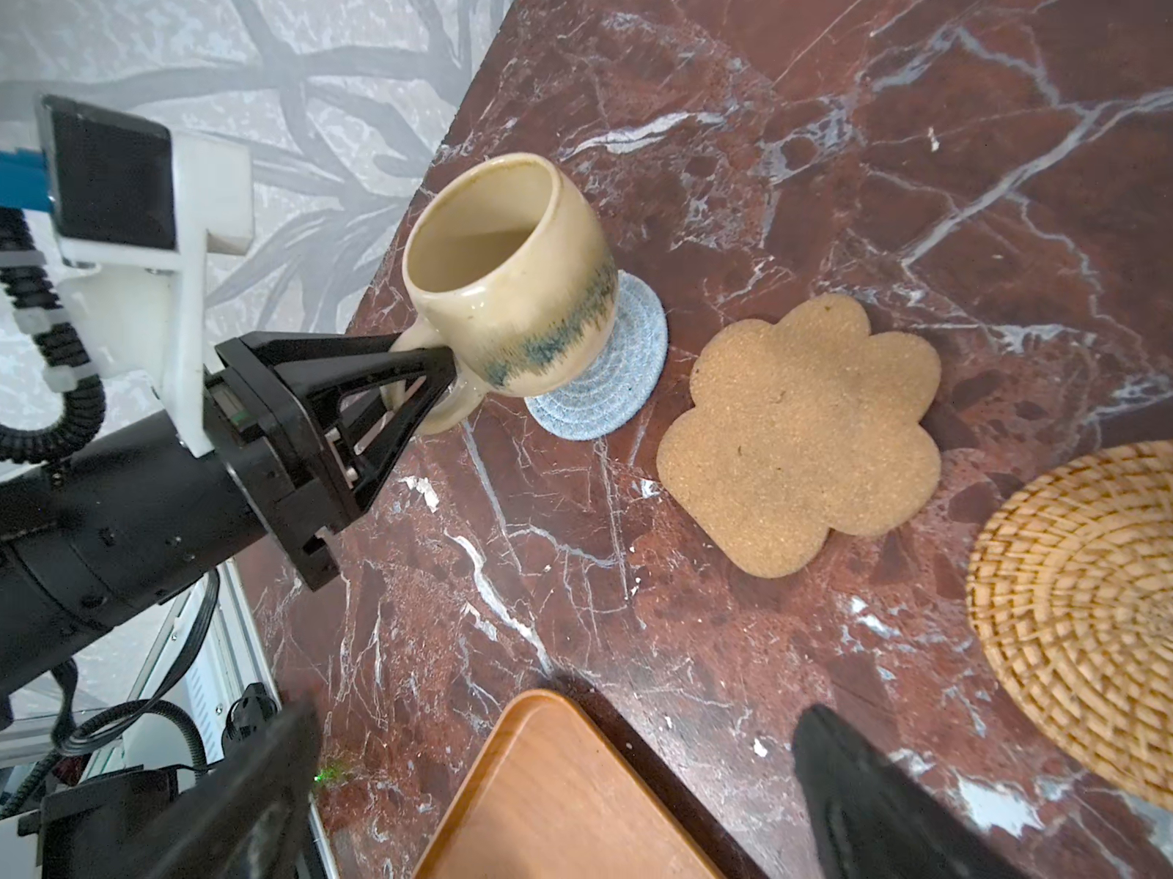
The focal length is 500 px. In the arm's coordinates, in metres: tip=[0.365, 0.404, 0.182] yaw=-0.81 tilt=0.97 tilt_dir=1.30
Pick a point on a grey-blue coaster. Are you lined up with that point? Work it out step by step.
Grey-blue coaster: at (631, 357)
Spot straight below the gripper: (766, 660)
Gap right in the image: about -0.052 m
Gap up in the image: about 0.154 m
Image right, in the arm's axes = (cos(yaw), sin(yaw)) = (cos(-0.81), sin(-0.81)) = (0.689, -0.724)
Image up, in the arm's axes = (-sin(yaw), cos(yaw)) = (0.724, 0.689)
Move = gap right * image right + gap up * image up = -0.052 * (0.689, -0.724) + 0.154 * (0.724, 0.689) = (0.076, 0.144) m
Target = tip + move = (0.365, 0.404) + (0.076, 0.144) = (0.441, 0.548) m
Distance to move = sqrt(0.076^2 + 0.144^2) = 0.163 m
Lined up (within 0.02 m)? 0.163 >= 0.02, so no
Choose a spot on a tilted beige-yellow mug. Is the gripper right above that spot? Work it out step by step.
Tilted beige-yellow mug: at (510, 280)
Spot straight below the gripper: (766, 660)
Gap right in the image: about -0.050 m
Gap up in the image: about 0.140 m
Image right, in the arm's axes = (cos(yaw), sin(yaw)) = (cos(-0.81), sin(-0.81)) = (0.689, -0.724)
Image up, in the arm's axes = (-sin(yaw), cos(yaw)) = (0.724, 0.689)
Move = gap right * image right + gap up * image up = -0.050 * (0.689, -0.724) + 0.140 * (0.724, 0.689) = (0.067, 0.133) m
Target = tip + move = (0.365, 0.404) + (0.067, 0.133) = (0.432, 0.537) m
Distance to move = sqrt(0.067^2 + 0.133^2) = 0.149 m
Lined up (within 0.02 m)? 0.149 >= 0.02, so no
